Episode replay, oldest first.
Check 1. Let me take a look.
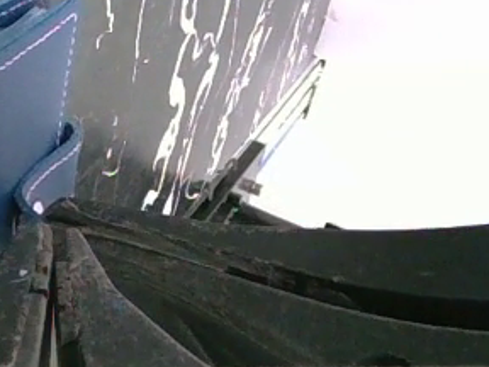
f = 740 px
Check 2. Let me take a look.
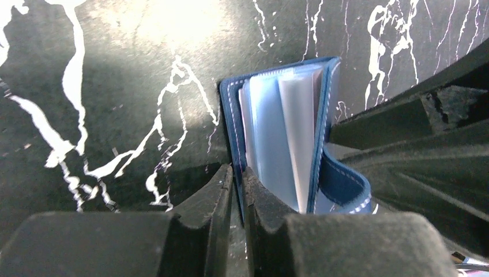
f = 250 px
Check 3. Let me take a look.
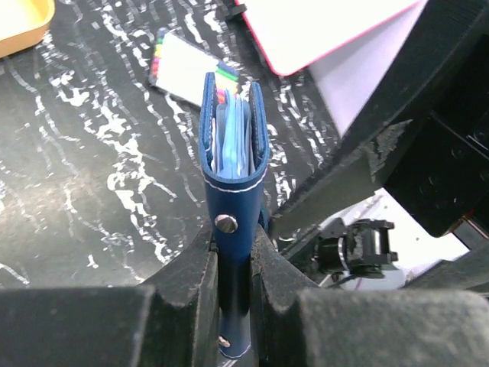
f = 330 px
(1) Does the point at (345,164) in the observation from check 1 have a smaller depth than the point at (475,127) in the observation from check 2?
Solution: no
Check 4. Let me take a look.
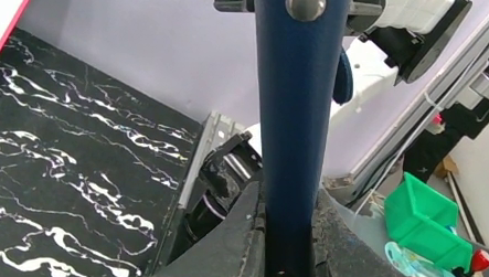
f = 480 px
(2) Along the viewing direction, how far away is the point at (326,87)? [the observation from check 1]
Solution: roughly 29.7 inches
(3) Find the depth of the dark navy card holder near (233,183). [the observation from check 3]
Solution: roughly 3.5 inches
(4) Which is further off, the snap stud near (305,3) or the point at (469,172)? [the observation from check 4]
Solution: the point at (469,172)
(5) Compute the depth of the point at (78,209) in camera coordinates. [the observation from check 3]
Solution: roughly 14.4 inches
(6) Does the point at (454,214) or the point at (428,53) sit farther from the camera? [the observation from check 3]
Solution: the point at (454,214)
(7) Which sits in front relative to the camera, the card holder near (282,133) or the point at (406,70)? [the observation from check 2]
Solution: the card holder near (282,133)
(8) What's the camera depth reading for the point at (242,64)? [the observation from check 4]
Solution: roughly 31.4 inches
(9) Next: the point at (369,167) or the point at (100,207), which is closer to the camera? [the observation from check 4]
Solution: the point at (100,207)
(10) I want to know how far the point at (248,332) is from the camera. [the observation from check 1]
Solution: roughly 5.7 inches
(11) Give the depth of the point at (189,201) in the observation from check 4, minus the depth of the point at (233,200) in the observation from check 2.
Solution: 19.3 inches
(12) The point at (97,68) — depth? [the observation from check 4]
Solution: roughly 32.5 inches
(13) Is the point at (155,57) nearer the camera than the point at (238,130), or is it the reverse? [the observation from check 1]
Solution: the point at (155,57)
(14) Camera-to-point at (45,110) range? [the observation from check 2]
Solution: roughly 4.1 inches
